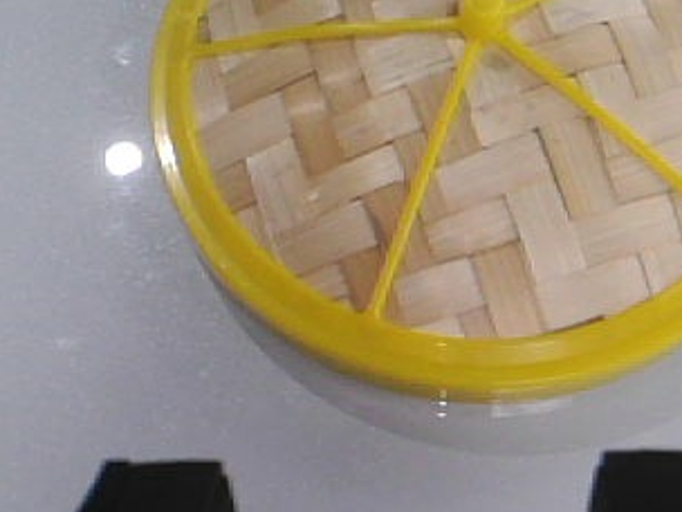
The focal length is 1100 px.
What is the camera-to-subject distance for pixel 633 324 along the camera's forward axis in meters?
0.324

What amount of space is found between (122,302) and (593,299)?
0.149 meters

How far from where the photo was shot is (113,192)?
37.6 cm

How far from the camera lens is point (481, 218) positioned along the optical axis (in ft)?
1.084

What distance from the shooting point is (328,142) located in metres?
0.344

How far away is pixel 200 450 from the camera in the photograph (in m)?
0.336

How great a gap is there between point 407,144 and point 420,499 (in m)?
0.107

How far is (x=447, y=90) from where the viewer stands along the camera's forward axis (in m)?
0.340

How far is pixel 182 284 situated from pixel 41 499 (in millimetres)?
78

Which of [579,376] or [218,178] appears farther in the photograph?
[218,178]

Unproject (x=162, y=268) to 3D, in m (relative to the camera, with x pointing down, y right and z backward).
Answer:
(0.004, -0.058, -0.363)

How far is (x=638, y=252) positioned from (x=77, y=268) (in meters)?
0.179

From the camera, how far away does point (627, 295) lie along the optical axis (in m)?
0.326

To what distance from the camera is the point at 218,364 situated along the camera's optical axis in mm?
348

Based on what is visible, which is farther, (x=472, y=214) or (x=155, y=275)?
(x=155, y=275)

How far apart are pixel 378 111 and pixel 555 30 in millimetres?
62

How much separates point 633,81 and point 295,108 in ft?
0.351

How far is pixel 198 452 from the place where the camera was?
33.6 cm

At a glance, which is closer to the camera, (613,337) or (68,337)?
(613,337)

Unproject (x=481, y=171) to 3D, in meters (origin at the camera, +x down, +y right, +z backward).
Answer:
(-0.026, 0.043, -0.334)

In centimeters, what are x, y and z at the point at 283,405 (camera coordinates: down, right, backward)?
(4.6, -1.7, -34.1)
